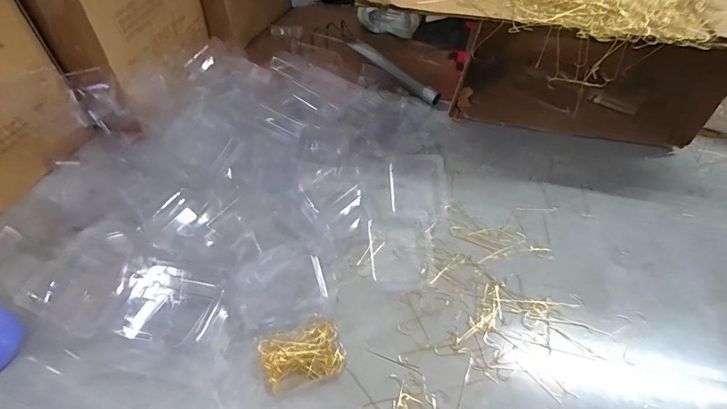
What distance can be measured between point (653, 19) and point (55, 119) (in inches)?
29.10

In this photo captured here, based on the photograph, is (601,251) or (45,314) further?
(601,251)

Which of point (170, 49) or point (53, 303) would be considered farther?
point (170, 49)

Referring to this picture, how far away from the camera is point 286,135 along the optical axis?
0.546 m

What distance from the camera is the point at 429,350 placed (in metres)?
0.368

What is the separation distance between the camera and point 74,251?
406 millimetres

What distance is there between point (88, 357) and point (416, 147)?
0.451m

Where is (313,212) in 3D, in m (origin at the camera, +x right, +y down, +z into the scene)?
(-0.062, 0.009, 0.479)

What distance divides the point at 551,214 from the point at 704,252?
0.181 m

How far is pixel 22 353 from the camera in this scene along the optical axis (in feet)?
1.156

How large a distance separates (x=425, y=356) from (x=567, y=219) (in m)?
0.265

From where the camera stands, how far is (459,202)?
50.2cm

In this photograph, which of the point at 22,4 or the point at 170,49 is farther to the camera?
the point at 170,49

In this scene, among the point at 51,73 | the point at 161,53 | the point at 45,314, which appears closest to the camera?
the point at 45,314

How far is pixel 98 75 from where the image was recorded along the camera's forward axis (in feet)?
1.656

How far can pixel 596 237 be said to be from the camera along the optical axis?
469mm

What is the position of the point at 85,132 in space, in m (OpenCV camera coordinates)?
(-0.385, -0.100, 0.535)

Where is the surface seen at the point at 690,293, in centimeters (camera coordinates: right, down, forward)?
(36.1, 9.8, 42.7)

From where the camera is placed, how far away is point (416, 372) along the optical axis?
354 mm

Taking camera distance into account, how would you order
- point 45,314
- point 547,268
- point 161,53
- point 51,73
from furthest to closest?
point 161,53
point 51,73
point 547,268
point 45,314

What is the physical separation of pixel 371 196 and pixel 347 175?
0.047 metres

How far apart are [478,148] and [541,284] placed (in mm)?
236

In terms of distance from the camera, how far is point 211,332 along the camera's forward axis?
374mm
